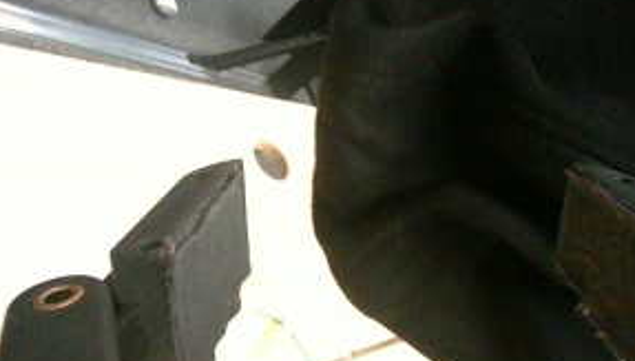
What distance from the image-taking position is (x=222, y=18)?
1696 millimetres

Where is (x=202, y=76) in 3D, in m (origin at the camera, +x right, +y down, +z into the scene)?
(-0.334, -0.306, 1.442)

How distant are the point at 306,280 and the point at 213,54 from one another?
124.1 cm

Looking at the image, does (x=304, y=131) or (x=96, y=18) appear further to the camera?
(x=96, y=18)

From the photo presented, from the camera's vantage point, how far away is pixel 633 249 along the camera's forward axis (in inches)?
2.96

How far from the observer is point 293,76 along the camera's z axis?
164.6 centimetres

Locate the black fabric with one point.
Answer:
(509, 80)

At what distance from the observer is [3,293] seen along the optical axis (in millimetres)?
274

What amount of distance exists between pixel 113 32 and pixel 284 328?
112.8cm

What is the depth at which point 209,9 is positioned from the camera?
5.466 ft

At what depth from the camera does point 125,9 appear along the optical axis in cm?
135.9

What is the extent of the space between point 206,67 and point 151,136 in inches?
44.60

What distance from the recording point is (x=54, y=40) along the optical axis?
1132 millimetres

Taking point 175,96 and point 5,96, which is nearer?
point 5,96

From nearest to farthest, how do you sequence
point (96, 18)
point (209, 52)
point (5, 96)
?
point (5, 96), point (96, 18), point (209, 52)

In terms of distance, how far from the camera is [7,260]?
0.929ft

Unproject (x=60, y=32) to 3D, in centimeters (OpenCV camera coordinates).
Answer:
(-59.0, -34.4, 115.6)

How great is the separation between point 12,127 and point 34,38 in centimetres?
92.2
